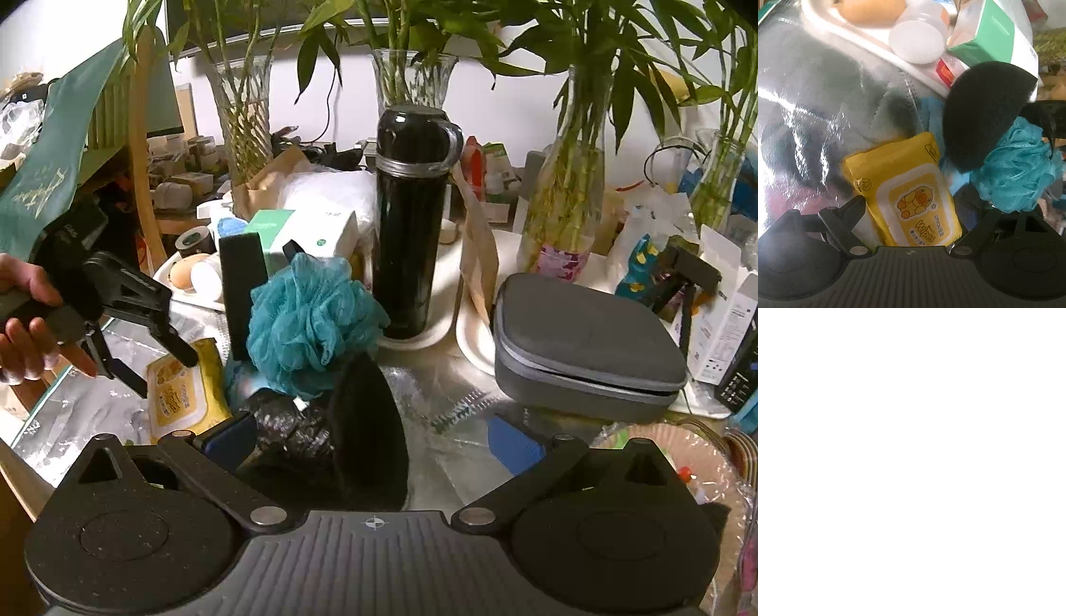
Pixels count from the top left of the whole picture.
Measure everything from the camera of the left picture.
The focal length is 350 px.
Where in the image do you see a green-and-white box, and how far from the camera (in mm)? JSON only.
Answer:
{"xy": [308, 232], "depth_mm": 381}

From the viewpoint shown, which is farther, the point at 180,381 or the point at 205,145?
the point at 205,145

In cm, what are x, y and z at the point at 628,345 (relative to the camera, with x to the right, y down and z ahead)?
(23.8, 1.5, 27.1)

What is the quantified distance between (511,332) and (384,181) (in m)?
0.17

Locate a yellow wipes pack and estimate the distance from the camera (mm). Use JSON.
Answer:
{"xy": [185, 393], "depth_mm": 277}

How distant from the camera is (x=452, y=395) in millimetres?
341

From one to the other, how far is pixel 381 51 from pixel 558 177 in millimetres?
257

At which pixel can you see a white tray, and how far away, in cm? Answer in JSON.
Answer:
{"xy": [163, 270], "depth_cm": 46.5}

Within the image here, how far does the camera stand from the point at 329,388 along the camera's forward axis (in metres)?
0.28

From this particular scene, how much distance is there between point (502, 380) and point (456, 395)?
56 millimetres

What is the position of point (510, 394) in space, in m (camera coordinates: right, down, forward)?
(0.120, 0.058, 0.298)

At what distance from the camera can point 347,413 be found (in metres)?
0.20

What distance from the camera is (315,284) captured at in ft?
0.88

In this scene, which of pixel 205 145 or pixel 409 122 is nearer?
pixel 409 122

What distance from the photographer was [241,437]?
0.11 meters

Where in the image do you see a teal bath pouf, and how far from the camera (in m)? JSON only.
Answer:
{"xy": [308, 326], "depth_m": 0.264}

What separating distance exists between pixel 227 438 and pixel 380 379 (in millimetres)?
148

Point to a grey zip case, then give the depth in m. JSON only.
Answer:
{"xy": [587, 351], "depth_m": 0.269}

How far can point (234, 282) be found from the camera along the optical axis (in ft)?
1.08

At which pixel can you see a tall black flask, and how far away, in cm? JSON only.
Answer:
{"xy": [411, 228], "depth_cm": 30.0}

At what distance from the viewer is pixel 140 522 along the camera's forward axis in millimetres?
46

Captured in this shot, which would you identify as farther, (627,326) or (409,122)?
(627,326)

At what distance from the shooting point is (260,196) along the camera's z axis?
1.502 ft
